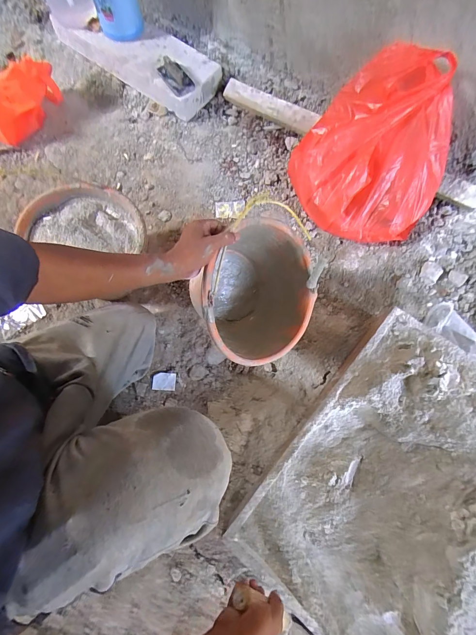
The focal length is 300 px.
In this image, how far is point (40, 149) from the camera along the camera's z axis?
3.460ft

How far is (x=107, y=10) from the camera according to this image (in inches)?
42.25

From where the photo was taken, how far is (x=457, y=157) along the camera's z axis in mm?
833

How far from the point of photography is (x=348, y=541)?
2.022ft

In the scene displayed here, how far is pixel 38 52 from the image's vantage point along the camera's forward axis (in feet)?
4.143

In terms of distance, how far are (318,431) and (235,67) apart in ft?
4.265

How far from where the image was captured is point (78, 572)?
0.877 ft

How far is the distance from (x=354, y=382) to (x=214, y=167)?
0.789 m

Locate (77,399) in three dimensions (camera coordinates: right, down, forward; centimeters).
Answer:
(-23.8, 12.1, 45.0)

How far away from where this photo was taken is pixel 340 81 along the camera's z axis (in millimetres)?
949

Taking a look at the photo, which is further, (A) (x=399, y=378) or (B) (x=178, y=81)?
(B) (x=178, y=81)

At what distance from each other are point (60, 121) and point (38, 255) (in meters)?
0.974

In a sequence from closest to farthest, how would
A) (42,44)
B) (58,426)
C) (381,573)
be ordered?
(58,426) → (381,573) → (42,44)

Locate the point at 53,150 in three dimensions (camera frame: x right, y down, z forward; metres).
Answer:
(-0.641, -0.582, 1.056)

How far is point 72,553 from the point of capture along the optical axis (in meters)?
0.265

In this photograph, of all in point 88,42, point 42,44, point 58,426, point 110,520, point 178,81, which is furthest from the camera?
point 42,44

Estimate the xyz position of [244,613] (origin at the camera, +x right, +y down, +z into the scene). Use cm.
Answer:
(0.8, 39.3, 40.3)

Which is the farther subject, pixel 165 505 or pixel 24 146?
pixel 24 146

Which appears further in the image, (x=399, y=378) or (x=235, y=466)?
(x=235, y=466)

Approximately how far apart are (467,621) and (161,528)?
2.355 feet

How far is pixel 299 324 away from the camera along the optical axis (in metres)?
0.655

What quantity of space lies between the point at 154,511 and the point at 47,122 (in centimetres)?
134.4

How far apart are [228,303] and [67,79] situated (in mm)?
1245
